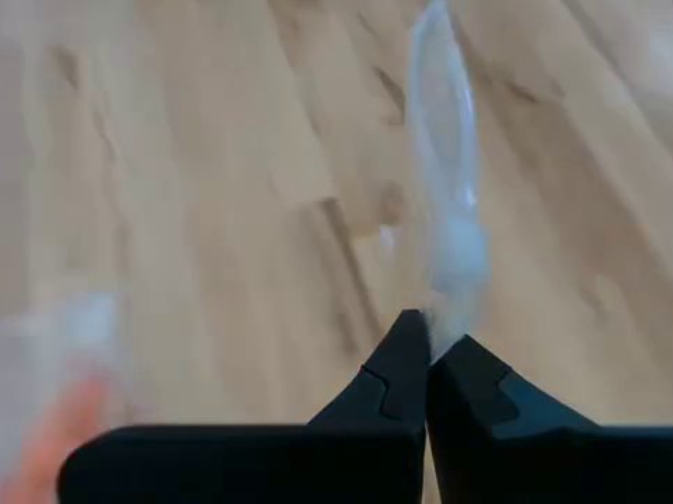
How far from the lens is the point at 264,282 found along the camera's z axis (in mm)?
260

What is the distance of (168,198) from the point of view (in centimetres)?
28.7

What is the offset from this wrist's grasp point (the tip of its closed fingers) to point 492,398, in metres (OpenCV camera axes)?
(0.001, 0.001, -0.045)

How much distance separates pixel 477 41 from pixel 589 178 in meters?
0.134

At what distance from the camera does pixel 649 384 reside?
221 mm

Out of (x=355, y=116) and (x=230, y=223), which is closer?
(x=230, y=223)

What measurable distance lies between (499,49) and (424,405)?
0.329 meters

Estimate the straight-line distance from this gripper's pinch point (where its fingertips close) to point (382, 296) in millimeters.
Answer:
144

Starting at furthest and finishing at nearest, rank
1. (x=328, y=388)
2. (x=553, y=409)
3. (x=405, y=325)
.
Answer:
1. (x=328, y=388)
2. (x=405, y=325)
3. (x=553, y=409)

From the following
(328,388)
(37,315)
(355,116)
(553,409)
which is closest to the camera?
(553,409)

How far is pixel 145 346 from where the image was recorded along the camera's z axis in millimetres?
249

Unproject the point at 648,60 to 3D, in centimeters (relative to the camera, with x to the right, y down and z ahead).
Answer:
(23.0, -14.2, 31.1)

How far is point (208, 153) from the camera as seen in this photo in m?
0.298

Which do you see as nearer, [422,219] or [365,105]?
[422,219]

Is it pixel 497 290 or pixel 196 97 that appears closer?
pixel 497 290

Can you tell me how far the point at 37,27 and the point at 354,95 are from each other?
240mm

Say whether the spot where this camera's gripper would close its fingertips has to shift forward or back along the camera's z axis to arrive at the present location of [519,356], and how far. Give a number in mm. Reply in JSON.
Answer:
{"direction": "forward", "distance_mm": 124}

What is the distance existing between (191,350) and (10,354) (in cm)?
9.3

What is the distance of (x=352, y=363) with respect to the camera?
0.237 metres

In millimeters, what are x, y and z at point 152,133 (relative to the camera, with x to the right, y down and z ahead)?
(-118, -77, 307)

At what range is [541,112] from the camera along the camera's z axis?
0.974 ft

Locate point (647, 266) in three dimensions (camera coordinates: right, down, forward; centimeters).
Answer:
(18.2, 0.9, 24.7)

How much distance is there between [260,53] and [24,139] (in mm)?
162

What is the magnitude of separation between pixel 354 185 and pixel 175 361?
0.141 m

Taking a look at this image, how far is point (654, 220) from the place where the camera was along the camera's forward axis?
25.9 centimetres

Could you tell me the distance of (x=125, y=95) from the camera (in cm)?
32.2

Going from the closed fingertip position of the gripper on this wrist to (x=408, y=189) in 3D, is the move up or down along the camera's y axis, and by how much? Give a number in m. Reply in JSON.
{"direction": "up", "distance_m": 0.059}
